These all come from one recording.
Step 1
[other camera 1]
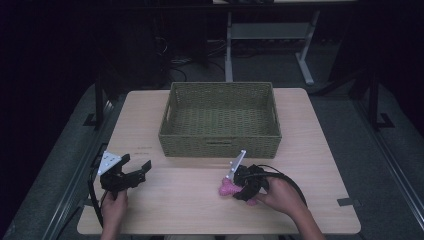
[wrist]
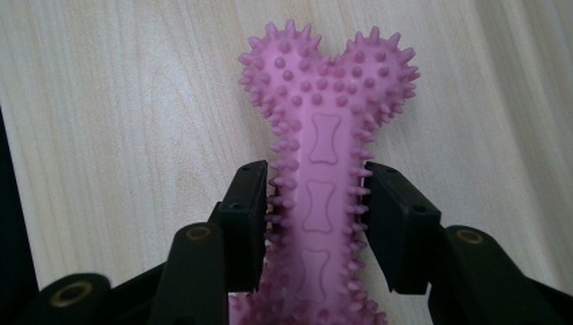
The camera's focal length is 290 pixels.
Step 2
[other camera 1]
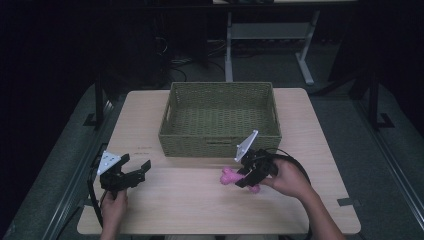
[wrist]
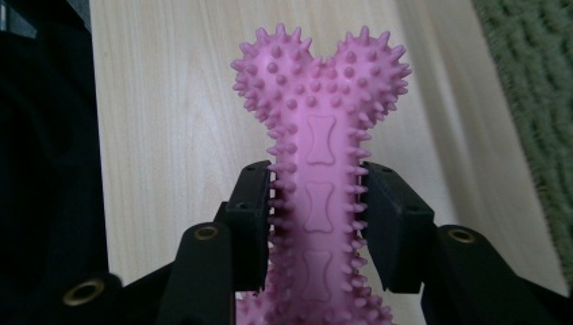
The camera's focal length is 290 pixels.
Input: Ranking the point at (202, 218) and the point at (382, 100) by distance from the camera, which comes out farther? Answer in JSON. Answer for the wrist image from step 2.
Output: {"answer": "point at (202, 218)"}
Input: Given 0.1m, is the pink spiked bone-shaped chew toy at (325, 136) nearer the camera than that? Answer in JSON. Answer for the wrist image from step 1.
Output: {"answer": true}
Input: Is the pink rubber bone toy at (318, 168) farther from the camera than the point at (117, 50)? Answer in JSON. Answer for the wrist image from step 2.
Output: {"answer": false}
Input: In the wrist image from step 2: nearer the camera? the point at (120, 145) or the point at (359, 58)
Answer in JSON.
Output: {"answer": "point at (359, 58)"}
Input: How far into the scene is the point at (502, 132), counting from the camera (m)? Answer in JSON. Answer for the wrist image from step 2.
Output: {"answer_m": 0.161}
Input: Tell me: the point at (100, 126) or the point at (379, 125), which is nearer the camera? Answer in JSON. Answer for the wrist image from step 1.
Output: {"answer": "point at (379, 125)"}
